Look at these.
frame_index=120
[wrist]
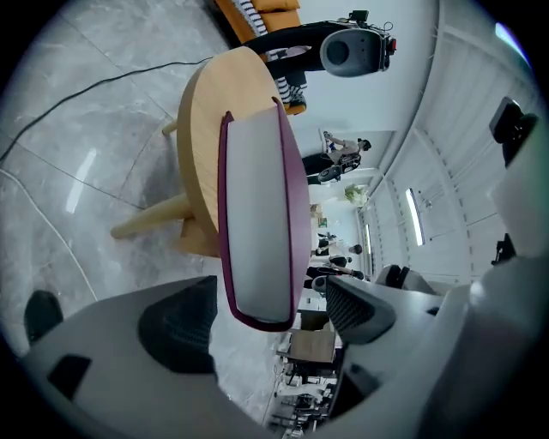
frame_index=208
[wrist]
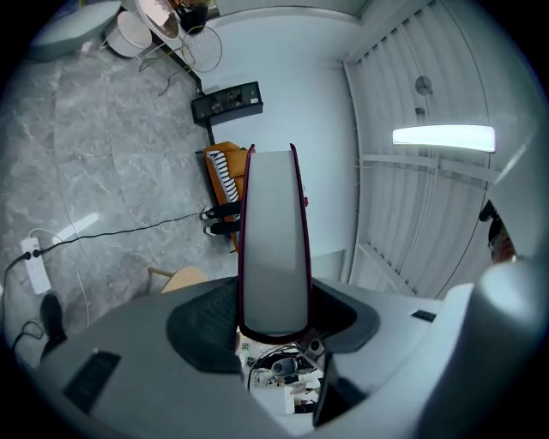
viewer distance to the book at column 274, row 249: 0.3 ft
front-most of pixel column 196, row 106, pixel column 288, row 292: pixel column 288, row 292
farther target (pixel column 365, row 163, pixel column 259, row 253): pixel column 365, row 163
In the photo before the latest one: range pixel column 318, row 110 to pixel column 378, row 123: 4.3 ft
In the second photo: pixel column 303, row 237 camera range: 0.3 ft
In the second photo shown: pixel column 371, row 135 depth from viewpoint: 5.9 ft
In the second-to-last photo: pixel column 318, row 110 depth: 5.8 ft
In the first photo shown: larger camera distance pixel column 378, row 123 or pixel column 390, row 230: pixel column 390, row 230
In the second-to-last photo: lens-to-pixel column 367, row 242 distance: 14.0 ft
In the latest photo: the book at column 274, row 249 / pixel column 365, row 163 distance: 9.4 ft
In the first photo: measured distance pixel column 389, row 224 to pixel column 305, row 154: 11.6 ft
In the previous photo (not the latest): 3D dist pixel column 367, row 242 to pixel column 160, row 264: 18.5 ft
